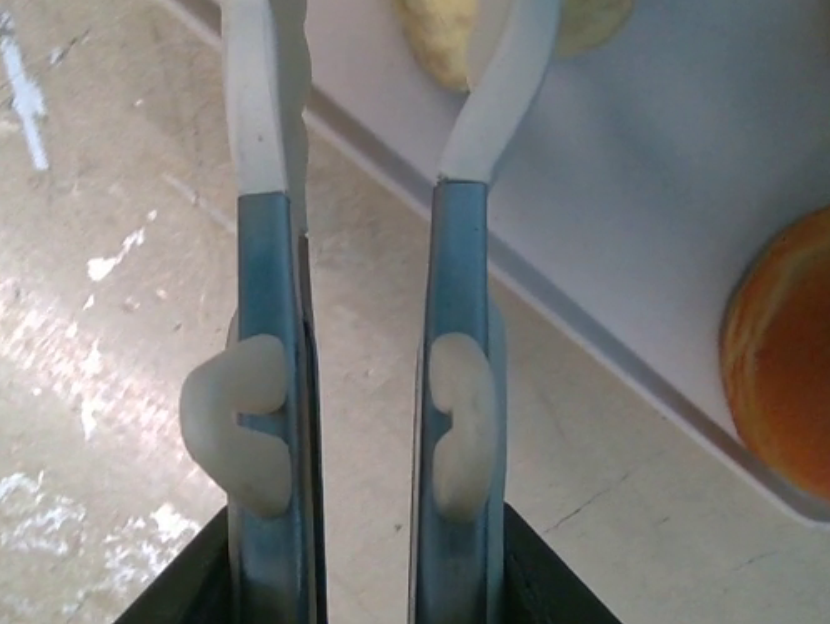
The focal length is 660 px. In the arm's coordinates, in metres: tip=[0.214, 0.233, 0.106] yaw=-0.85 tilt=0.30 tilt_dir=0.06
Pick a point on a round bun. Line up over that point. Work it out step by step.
Round bun: pixel (805, 337)
Spot straight below the gripper: (365, 535)
Error right in the picture ≈ 0.137 m
Error up in the picture ≈ 0.002 m
Picture right, in the arm's axes = (cos(yaw), sin(yaw)) = (cos(-0.85), sin(-0.85)) = (0.660, -0.751)
Picture up, in the arm's axes = (-sin(yaw), cos(yaw)) = (0.751, 0.660)
Move = error right × picture right + error up × picture up = 0.137 × (0.660, -0.751) + 0.002 × (0.751, 0.660) = (0.092, -0.102) m
Goal = tip + move = (0.214, 0.233) + (0.092, -0.102) = (0.306, 0.131) m
Length of the move = √(0.092² + (-0.102)²) = 0.137 m
Already lined up (within 0.02 m)? 0.137 ≥ 0.02, so no
